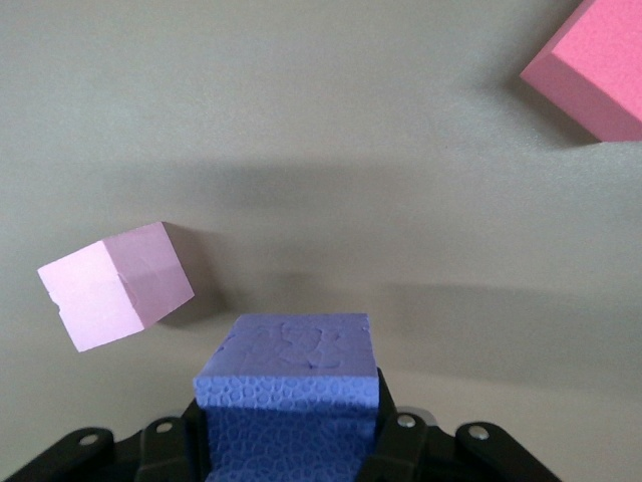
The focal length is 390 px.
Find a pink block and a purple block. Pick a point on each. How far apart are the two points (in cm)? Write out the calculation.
Pink block: pixel (114, 286), depth ≈ 24.1 cm
Purple block: pixel (286, 391), depth ≈ 11.6 cm
Difference across the image ≈ 12.0 cm
Depth difference = 24.1 − 11.6 = 12.5 cm
Total distance = √(difference across the image² + depth difference²) = √(12.0² + 12.5²) = 17.3 cm
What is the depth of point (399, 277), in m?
0.256
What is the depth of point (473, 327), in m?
0.252
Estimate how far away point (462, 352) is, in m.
0.257
